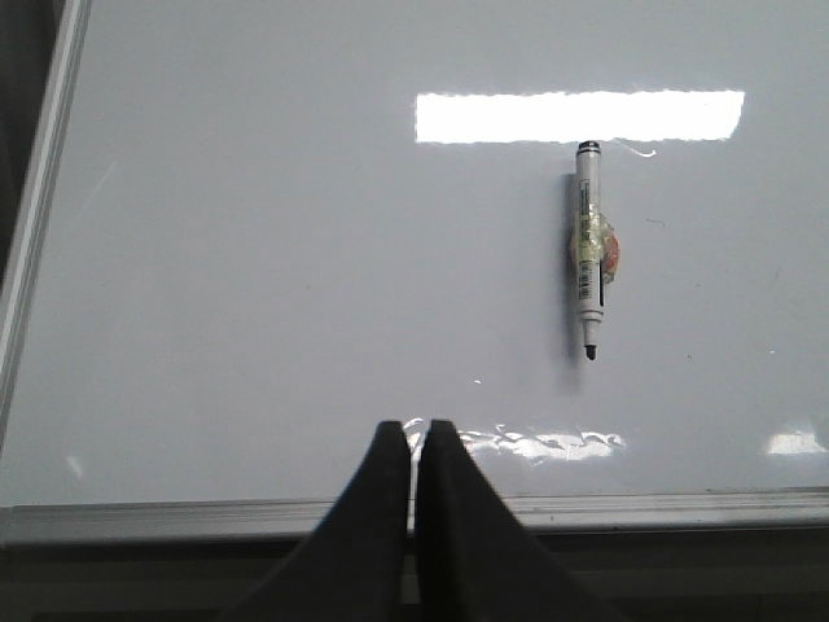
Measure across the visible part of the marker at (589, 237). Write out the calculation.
True span ~ 13.5 cm
Opposite edges: (589, 141), (589, 358)
Apparent span = 358 - 141 = 217 px
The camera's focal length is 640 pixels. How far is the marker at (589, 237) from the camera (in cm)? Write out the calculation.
Depth = focal length * true span / apparent span = 640 * 13.5 / 217 = 39.8 cm
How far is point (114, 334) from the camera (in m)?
0.36
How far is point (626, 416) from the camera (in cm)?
37.1
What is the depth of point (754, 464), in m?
0.37
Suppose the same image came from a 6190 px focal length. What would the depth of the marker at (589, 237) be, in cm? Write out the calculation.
Depth = focal length * true span / apparent span = 6190 * 13.5 / 217 = 385.1 cm
